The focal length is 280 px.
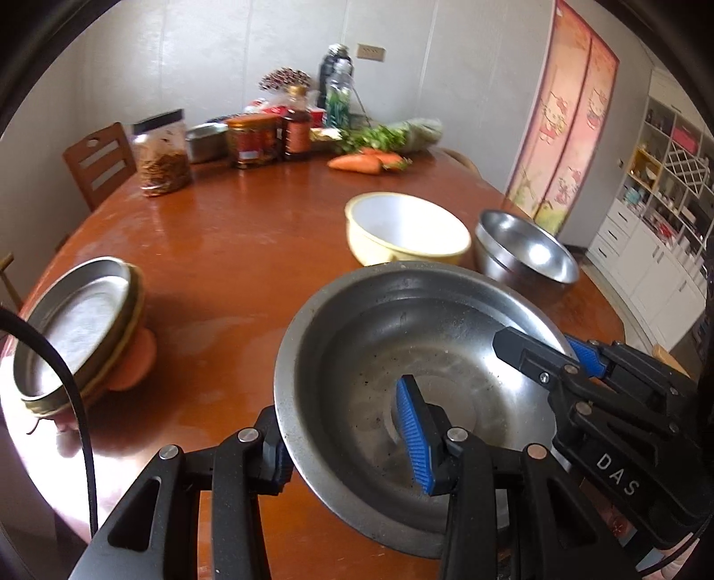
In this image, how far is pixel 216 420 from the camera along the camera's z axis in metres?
0.139

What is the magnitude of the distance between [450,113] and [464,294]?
1.401 m

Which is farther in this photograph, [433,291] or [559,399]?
[433,291]

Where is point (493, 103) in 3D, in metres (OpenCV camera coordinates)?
(0.749, -1.120, 1.008)

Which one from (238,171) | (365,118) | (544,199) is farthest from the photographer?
(544,199)

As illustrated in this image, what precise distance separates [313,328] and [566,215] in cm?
254.9

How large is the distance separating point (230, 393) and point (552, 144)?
210.8cm

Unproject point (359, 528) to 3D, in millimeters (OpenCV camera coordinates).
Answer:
(2, 61, 60)

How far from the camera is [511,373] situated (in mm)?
140

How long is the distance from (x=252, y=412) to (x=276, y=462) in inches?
3.39

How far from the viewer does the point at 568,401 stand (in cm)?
7.5

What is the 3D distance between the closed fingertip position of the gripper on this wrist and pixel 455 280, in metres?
0.082

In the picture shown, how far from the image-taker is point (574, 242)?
6.572 feet

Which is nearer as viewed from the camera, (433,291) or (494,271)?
(433,291)

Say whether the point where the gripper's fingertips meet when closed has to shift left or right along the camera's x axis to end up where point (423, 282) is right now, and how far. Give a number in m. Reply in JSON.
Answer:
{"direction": "right", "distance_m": 0.040}

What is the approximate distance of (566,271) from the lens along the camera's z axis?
0.683 feet

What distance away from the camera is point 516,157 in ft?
4.191

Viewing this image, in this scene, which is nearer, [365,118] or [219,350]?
[219,350]

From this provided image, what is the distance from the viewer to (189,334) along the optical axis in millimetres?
177

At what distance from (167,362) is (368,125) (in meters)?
0.960

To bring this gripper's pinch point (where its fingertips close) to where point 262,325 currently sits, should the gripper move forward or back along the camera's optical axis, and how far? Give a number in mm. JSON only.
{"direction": "forward", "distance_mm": 62}

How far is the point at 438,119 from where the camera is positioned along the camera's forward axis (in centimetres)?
107.3

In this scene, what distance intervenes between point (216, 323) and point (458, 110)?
1.483 metres

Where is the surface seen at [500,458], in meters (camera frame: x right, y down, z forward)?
(0.046, 0.046, 0.069)

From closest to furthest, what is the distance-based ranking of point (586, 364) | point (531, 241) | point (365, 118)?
1. point (586, 364)
2. point (531, 241)
3. point (365, 118)

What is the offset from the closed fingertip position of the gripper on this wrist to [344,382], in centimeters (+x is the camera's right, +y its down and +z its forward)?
(-0.5, 0.1, 0.4)

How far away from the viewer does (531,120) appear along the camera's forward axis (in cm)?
107.3
